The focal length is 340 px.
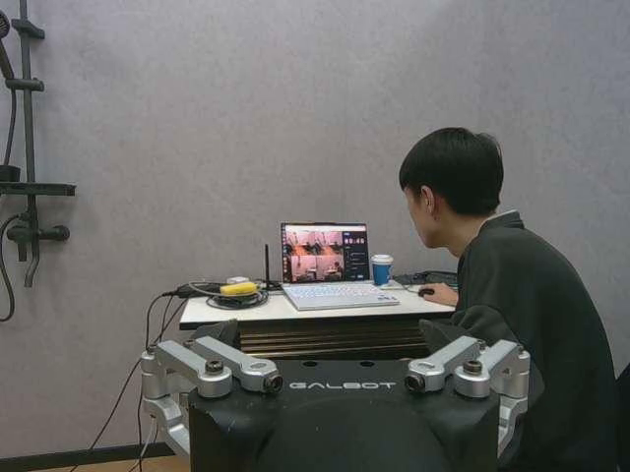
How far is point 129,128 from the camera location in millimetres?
1187

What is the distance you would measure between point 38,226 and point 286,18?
1.15m

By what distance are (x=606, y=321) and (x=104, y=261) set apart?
161.0cm

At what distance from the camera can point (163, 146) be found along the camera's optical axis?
3.985 ft

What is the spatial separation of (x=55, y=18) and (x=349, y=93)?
1036 millimetres

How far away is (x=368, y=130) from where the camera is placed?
137.4cm

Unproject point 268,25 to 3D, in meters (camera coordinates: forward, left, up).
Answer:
(1.263, 0.172, 0.741)

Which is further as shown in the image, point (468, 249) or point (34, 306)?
point (34, 306)

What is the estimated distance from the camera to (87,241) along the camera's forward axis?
1187mm

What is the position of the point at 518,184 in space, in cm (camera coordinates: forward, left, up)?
(126.9, -76.5, 14.5)

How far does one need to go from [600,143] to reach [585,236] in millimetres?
278

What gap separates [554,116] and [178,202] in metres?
1.33

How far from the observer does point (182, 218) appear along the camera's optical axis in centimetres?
124.5

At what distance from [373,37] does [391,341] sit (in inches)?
45.47

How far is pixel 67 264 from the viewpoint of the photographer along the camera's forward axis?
1180 millimetres

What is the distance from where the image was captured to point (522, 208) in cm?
125.2

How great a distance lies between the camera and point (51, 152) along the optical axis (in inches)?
45.00

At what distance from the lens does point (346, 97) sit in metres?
1.35

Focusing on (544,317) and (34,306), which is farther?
(34,306)

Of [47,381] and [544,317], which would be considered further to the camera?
[47,381]

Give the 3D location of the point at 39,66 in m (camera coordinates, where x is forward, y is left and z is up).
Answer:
(1.114, 0.909, 0.519)
